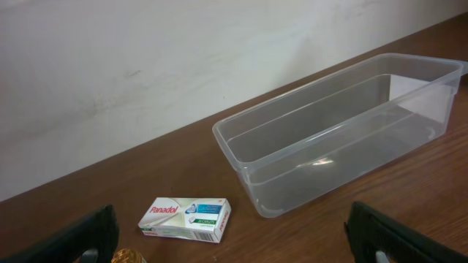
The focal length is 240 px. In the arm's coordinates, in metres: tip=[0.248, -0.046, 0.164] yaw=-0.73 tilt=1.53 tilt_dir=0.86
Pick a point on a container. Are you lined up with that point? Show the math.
Container: at (344, 139)
Where the gripper would land if lowered straight down: below the image
Error right in the image ≈ 0.102 m
Error up in the image ≈ 0.168 m
Image right, in the arm's axes = (cos(yaw), sin(yaw)) = (cos(-0.73), sin(-0.73)) = (0.745, -0.667)
Image up, in the arm's axes = (-sin(yaw), cos(yaw)) = (0.667, 0.745)
Move = error right × image right + error up × image up = 0.102 × (0.745, -0.667) + 0.168 × (0.667, 0.745) = (0.188, 0.057) m
Target = tip + move = (0.248, -0.046) + (0.188, 0.057) = (0.436, 0.011) m
Distance to move = √(0.188² + 0.057²) = 0.196 m
Lined up (within 0.02 m)? 0.196 ≥ 0.02, so no
